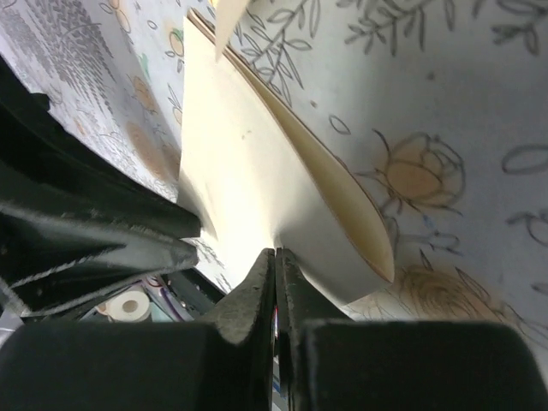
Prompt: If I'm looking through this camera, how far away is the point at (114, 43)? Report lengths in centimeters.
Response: 16.5

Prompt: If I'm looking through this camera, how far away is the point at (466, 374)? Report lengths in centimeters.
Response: 3.0

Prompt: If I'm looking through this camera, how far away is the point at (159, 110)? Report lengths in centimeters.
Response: 16.8

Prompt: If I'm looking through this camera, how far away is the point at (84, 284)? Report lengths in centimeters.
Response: 18.2

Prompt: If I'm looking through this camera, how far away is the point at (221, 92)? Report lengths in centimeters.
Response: 11.7

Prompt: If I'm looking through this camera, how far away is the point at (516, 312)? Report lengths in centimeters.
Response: 7.7

